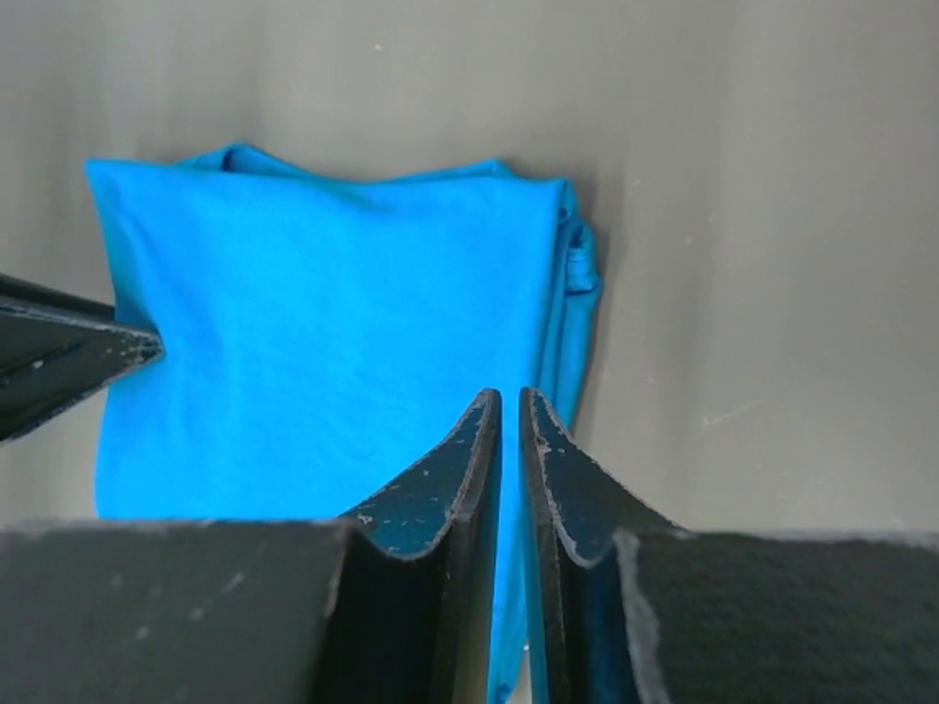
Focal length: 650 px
my fingertips and the blue cloth at (334, 317): how far apart? In cm, please. Return JSON.
=> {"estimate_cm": 14.6}
